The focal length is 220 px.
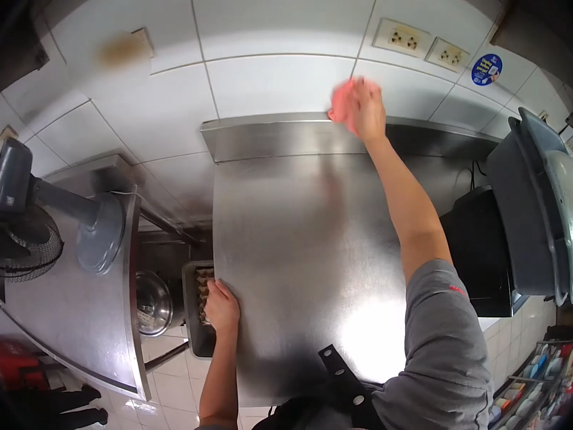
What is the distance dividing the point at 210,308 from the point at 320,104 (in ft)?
1.895

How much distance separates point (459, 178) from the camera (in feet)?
2.247

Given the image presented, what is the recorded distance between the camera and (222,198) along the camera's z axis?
1.891 ft

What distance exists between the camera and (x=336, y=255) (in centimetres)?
53.1

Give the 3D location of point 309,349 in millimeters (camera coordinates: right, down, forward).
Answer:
(54, 326, 462)

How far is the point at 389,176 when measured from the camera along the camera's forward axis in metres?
0.373

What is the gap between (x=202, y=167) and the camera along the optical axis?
650 mm

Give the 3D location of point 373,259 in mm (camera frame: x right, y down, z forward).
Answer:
(226, 117, 532)

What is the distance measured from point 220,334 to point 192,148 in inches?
18.45

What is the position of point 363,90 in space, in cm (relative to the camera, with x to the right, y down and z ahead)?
(16.2, -26.6, 39.6)

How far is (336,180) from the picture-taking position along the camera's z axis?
2.449ft

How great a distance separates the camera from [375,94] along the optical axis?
38.3 centimetres

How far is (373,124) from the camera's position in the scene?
0.401 meters

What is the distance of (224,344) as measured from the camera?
40.5 cm
